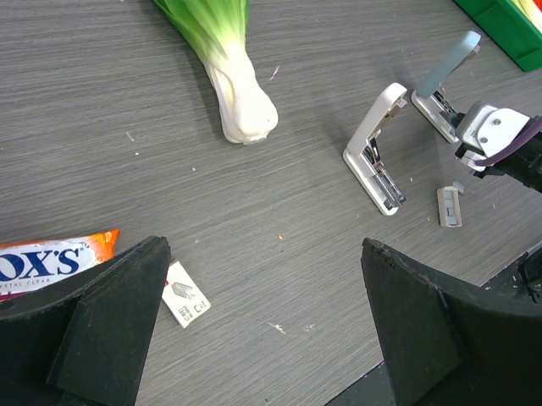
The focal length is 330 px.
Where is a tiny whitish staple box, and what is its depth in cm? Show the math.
Location: (183, 296)
Edge pixels: (166, 304), (194, 283)
Size in the image = sqrt((194 - 166)^2 + (304 - 283)^2) = 35 px
Actual size: about 3.0 cm
Distance = focal length * actual size / size in the image = 330 * 3.0 / 35 = 28.3 cm
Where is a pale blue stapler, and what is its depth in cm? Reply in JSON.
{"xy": [428, 97], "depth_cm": 47.4}
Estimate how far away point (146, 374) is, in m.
0.29
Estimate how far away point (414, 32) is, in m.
0.53
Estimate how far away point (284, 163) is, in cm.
38.7
